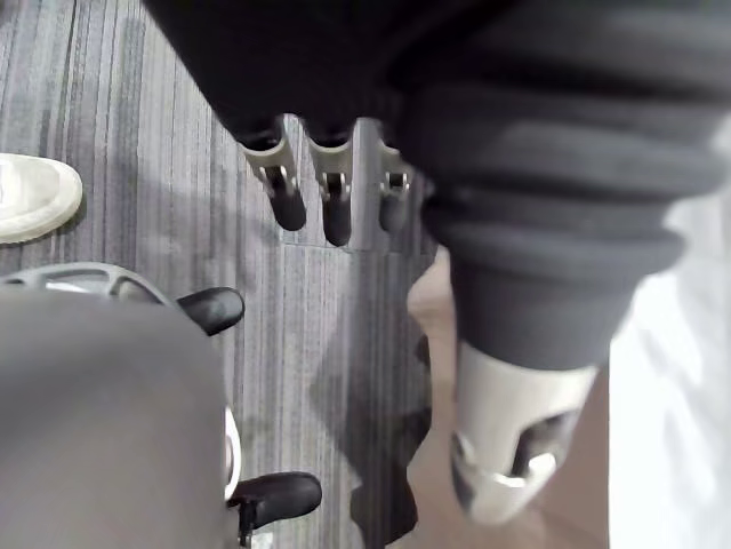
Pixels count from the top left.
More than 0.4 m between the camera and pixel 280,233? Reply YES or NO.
YES
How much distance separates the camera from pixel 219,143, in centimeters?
62.6 cm
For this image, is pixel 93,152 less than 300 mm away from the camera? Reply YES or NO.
NO
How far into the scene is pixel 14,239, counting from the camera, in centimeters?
52.4 cm
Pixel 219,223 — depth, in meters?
0.621 m
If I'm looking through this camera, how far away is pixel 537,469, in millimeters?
79 mm
